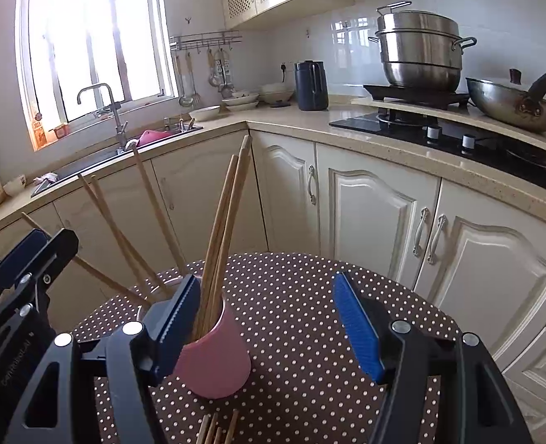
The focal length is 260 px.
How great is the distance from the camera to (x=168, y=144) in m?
0.89

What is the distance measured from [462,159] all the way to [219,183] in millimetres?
909

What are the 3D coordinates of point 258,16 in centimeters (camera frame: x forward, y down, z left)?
(104.9, -110.4, 7.3)

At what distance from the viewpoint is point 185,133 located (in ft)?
3.20

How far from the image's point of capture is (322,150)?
0.75 m

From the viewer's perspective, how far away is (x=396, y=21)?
499 mm

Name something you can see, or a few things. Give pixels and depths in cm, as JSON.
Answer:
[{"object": "cup", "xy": [215, 367], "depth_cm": 18.7}, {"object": "table", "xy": [306, 404], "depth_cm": 20.4}]

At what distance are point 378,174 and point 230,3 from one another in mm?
1391

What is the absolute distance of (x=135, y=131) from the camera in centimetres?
121.8

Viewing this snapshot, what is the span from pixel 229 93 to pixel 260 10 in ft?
1.95

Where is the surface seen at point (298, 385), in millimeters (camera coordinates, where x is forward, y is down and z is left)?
(225, 169, -27)

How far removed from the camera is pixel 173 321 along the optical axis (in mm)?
91

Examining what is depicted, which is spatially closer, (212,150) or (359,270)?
(359,270)

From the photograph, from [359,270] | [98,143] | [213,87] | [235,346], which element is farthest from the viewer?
[213,87]

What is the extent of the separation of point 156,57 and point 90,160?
2.412ft

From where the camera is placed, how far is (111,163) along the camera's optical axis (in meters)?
0.78

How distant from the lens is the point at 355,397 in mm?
201

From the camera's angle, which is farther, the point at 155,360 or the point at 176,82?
the point at 176,82
